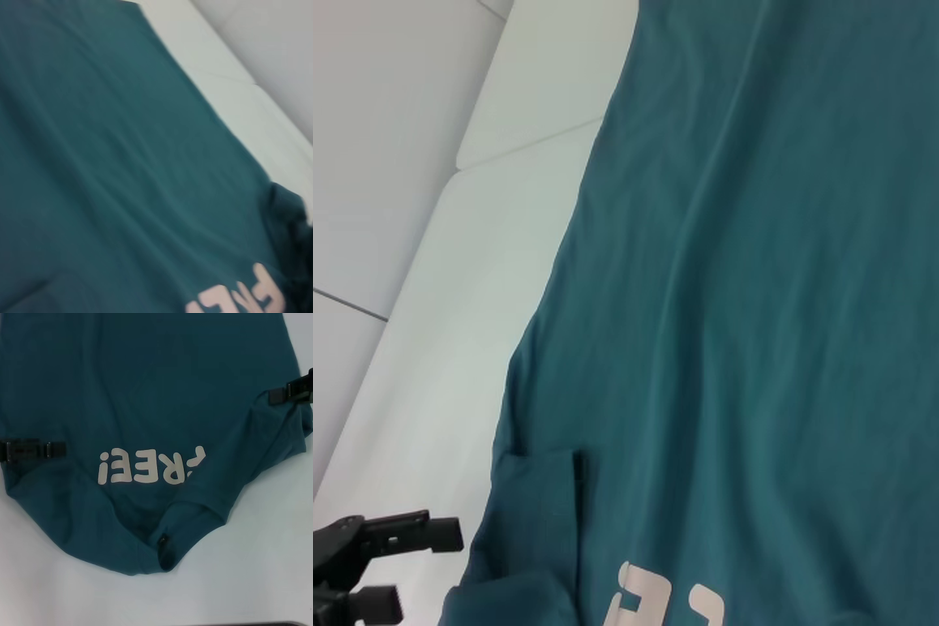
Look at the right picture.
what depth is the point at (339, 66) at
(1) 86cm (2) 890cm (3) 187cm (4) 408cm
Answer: (1) 86cm
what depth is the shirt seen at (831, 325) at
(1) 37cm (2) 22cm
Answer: (1) 37cm
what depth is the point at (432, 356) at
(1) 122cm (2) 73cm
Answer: (2) 73cm
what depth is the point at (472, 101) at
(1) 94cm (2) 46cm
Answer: (1) 94cm
